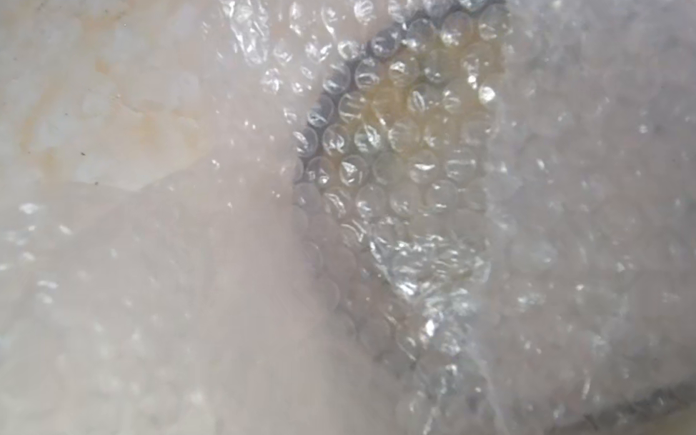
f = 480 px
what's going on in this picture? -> it's a hazy close-up of something with a dark curved edge and a yellowish middle under clear bubble wrap, with a pale, blotchy surface at the upper left.
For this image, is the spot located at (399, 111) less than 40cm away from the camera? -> yep
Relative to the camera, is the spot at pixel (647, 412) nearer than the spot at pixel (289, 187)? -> yep
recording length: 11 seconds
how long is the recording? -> the recording is 11 seconds long.
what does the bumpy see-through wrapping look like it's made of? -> clear plastic
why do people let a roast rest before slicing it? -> resting helps the meat hold on to its juices when you cut it.
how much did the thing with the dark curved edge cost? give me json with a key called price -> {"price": "can't tell from the photo"}
